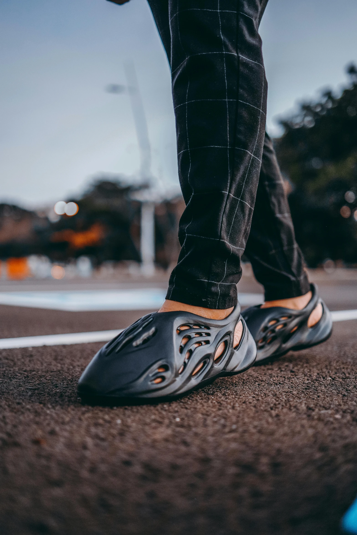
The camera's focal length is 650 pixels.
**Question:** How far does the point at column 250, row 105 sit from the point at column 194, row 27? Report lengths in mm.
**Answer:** 152 millimeters

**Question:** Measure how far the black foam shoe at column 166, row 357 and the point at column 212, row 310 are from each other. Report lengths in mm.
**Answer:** 131 millimeters

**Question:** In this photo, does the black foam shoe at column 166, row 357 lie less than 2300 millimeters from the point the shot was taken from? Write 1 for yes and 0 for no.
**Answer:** 1

